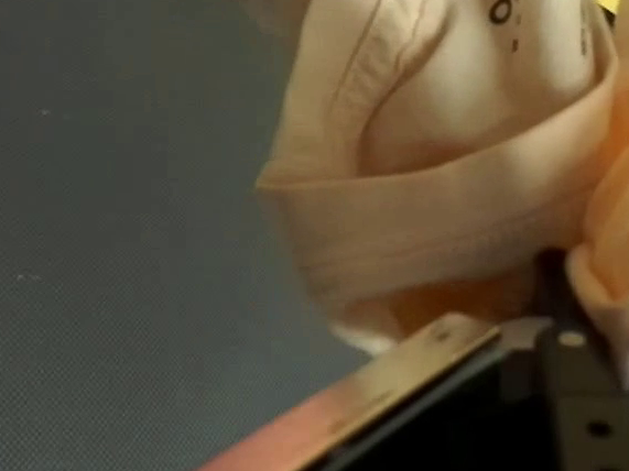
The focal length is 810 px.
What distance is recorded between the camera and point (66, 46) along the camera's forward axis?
427mm

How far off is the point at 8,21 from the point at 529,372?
0.366 metres

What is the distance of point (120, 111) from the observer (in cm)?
42.1

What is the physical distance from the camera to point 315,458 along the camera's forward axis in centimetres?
9.9

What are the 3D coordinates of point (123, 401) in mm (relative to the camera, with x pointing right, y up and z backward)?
(-75, -67, -344)

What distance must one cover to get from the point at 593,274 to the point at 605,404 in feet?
0.172

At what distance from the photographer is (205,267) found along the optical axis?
15.59 inches

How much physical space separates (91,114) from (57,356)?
127 millimetres

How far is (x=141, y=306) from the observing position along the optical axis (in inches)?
14.57

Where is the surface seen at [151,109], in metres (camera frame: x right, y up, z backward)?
(-0.081, 0.065, -0.432)

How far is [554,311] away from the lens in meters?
0.141

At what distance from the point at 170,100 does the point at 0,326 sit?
0.156 meters

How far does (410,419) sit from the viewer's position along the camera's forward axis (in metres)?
0.106

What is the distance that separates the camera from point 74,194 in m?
0.384

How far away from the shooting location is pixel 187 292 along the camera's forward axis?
0.386 meters

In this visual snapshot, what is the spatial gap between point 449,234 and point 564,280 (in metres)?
0.025

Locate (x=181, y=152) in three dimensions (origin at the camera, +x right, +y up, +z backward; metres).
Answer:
(-0.066, 0.042, -0.427)
